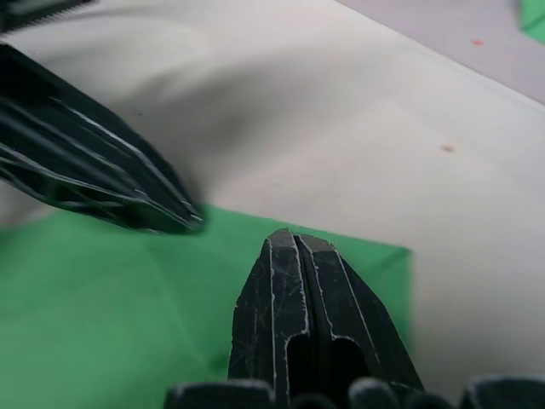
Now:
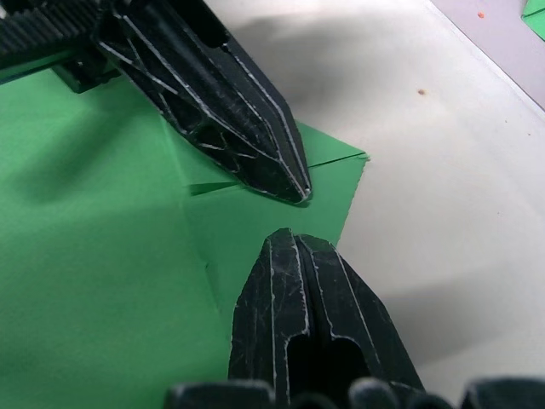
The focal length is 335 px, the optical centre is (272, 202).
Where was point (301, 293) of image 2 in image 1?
on the gripper
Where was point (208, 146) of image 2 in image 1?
moved
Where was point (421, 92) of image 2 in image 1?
[447, 149]
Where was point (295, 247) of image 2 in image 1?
on the gripper
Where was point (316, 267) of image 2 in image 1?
on the gripper
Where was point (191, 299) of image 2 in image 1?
out of view
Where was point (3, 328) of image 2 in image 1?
out of view
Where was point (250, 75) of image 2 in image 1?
moved
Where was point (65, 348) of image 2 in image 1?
out of view
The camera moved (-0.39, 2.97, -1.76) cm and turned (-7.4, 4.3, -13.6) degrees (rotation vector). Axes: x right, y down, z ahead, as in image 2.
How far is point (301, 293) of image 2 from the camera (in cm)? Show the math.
Match in image 1: it moves with the camera, so can't triangulate
Estimated depth ~ 6.6 cm
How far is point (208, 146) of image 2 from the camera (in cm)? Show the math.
Match in image 1: it moved, so can't triangulate
Estimated depth ~ 9.8 cm
